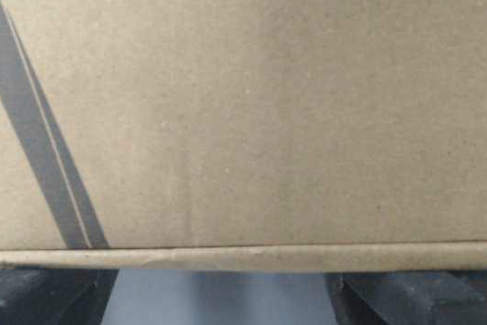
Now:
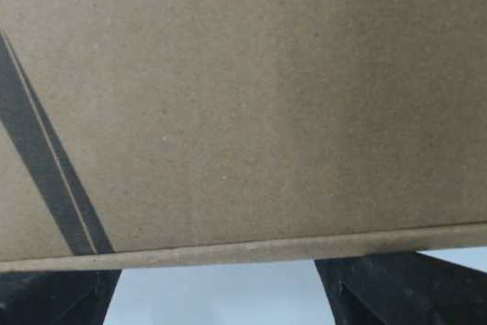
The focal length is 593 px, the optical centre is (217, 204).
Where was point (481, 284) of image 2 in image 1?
on the gripper
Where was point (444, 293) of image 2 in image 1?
on the gripper
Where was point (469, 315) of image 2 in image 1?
on the gripper
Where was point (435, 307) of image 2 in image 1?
on the gripper
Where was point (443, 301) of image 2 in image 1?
on the gripper
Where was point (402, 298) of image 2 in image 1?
on the gripper
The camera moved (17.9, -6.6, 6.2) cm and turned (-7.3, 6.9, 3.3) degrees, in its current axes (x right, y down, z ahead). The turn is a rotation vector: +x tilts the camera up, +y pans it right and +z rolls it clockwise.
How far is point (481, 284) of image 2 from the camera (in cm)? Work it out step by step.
Match in image 1: it moves with the camera, so can't triangulate
Estimated depth ~ 9.8 cm
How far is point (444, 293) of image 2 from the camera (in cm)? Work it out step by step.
Match in image 1: it moves with the camera, so can't triangulate
Estimated depth ~ 9.5 cm
